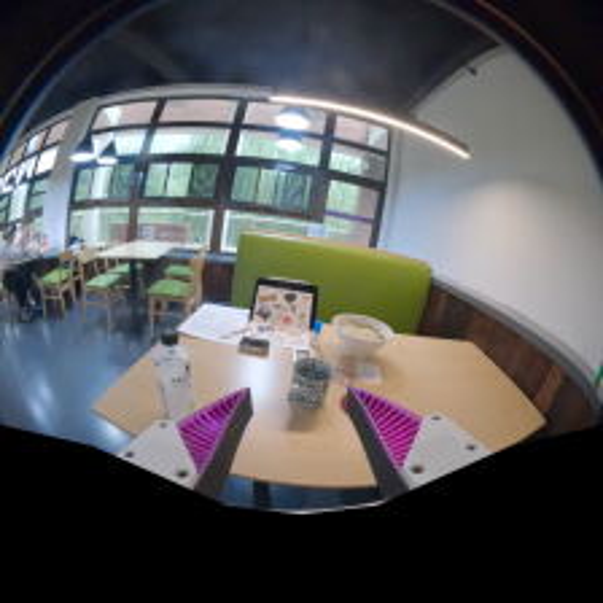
distance from camera to the long strip light seen at (380, 117) (feet): 3.1
the small dark container seen at (308, 380) depth (from camera) (feet): 1.5
dark upright laptop-like screen position in the image: (284, 305)
